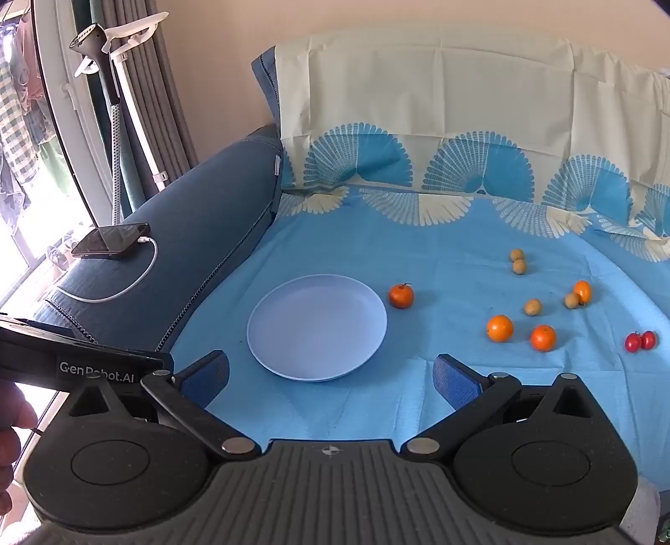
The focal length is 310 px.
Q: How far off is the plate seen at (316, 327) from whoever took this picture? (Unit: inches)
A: 17.7
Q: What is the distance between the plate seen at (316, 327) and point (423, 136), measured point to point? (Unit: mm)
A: 477
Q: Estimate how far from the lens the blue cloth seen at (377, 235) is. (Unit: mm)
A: 608
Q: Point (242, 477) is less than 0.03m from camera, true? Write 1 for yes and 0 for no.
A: 0
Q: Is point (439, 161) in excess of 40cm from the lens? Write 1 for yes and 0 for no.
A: 1
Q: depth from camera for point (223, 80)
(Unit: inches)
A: 32.7
